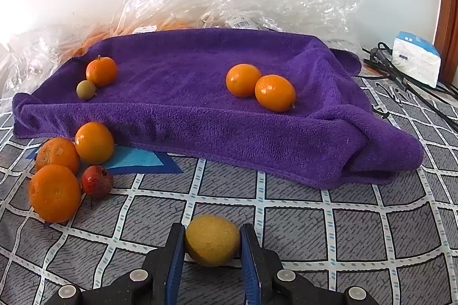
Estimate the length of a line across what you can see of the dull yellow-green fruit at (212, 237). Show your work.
Actual span: about 2.4 cm
Opposite edges: (212, 215), (212, 266)
Apparent span = 266 - 215 = 51 px
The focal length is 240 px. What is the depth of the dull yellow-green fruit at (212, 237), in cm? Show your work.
Distance from the camera = focal length * actual span / apparent span = 240 * 2.4 / 51 = 11.3 cm
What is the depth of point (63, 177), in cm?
13.7
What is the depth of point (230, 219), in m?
0.135
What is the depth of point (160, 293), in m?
0.069
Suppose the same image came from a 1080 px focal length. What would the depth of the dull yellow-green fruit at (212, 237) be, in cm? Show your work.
Distance from the camera = focal length * actual span / apparent span = 1080 * 2.4 / 51 = 50.8 cm
